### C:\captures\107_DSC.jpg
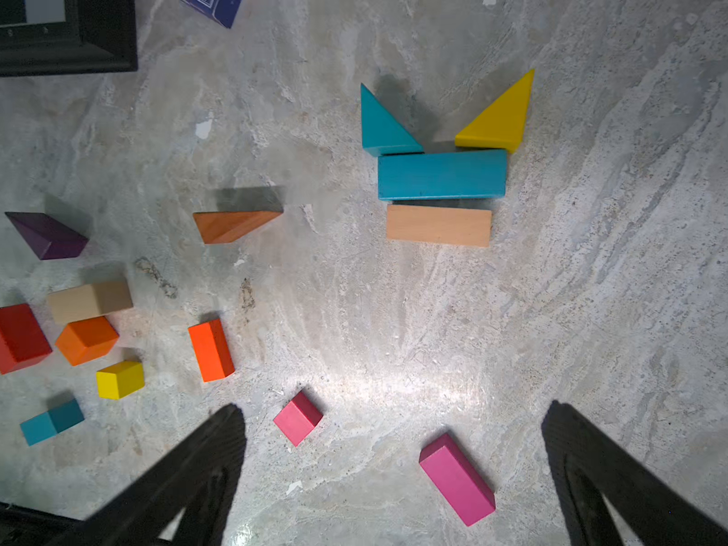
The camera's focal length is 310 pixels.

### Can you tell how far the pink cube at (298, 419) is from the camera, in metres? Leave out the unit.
0.268

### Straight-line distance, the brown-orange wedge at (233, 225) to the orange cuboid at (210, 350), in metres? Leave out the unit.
0.111

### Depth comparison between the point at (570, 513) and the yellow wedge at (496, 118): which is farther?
yellow wedge at (496, 118)

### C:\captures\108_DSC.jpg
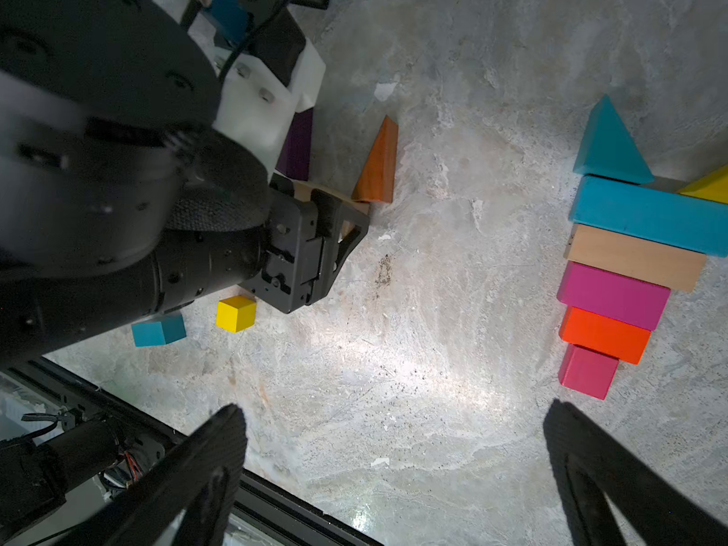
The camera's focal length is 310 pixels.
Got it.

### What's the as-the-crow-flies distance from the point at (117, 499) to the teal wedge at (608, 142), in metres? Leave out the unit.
0.264

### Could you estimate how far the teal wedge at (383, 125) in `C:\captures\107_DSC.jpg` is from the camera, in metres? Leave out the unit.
0.209

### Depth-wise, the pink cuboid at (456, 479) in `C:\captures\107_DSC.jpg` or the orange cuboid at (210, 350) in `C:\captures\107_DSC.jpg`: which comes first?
pink cuboid

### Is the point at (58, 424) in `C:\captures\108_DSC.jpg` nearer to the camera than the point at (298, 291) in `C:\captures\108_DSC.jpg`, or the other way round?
point at (298, 291) in `C:\captures\108_DSC.jpg`

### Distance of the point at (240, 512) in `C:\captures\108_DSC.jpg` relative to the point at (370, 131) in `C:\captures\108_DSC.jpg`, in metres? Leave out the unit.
0.397

